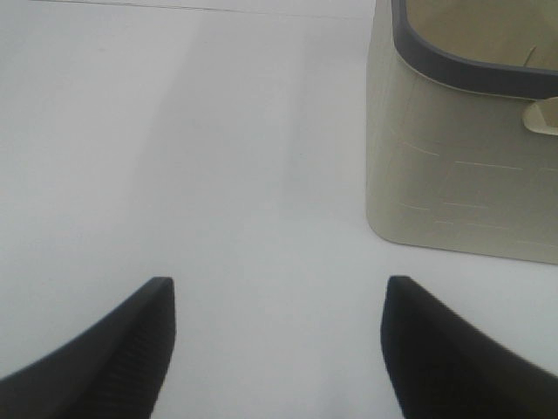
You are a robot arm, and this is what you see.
the beige bin at (462, 167) distance from viewpoint:
33.1 centimetres.
extra depth of the bare white table at (175, 157) over the point at (182, 333):
12.4 centimetres.
farther item, the point at (146, 142) vs the point at (54, 257):
The point at (146, 142).
front-most of the point at (377, 136), the point at (135, 364):
The point at (135, 364).
distance from camera to the point at (174, 130):
51.0 centimetres.
estimated depth of the point at (531, 52):
51.4 centimetres.
